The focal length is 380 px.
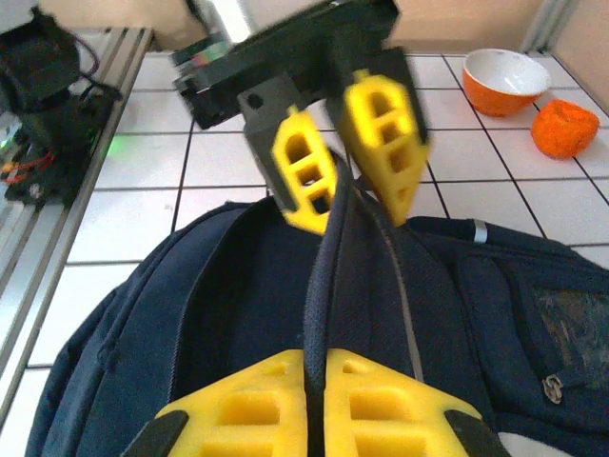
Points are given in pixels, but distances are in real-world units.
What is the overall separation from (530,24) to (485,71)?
0.864 feet

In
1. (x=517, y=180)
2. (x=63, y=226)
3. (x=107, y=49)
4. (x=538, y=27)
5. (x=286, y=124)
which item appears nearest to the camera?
(x=286, y=124)

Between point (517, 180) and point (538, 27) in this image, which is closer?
point (517, 180)

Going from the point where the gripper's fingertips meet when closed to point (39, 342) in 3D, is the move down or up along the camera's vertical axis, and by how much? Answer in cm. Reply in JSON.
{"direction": "down", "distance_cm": 5.9}

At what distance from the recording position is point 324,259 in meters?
0.099

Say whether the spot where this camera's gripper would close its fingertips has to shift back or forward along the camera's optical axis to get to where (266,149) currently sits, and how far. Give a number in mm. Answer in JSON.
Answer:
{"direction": "forward", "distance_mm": 51}

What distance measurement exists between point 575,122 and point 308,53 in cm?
45.0

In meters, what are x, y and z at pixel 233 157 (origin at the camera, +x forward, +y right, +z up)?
(0.465, -0.087, 0.093)

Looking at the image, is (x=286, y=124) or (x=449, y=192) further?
(x=449, y=192)

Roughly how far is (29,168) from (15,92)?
93 millimetres

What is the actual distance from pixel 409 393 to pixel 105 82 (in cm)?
63.0

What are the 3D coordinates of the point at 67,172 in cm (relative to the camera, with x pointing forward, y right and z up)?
(42.8, -27.2, 6.9)

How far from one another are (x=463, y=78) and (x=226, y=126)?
33.6 centimetres

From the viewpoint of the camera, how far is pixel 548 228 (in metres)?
0.414

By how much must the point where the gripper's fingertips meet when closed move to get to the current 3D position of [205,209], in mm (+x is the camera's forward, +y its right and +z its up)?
(318, -111, 59)

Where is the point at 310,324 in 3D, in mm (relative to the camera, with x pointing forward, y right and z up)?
(86, 1, -21)

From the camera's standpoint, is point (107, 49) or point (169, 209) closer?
point (169, 209)

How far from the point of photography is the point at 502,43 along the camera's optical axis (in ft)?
2.349

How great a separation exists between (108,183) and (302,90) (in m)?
0.340

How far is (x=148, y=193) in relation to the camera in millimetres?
424

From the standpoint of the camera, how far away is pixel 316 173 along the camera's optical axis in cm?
15.5

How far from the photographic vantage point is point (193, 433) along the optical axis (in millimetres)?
58

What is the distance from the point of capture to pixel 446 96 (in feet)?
1.852

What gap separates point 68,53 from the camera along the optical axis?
0.383 metres

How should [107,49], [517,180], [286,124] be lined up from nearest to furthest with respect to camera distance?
[286,124]
[517,180]
[107,49]

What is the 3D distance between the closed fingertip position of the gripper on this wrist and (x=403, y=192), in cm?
9.4

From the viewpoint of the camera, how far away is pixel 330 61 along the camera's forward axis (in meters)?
0.152
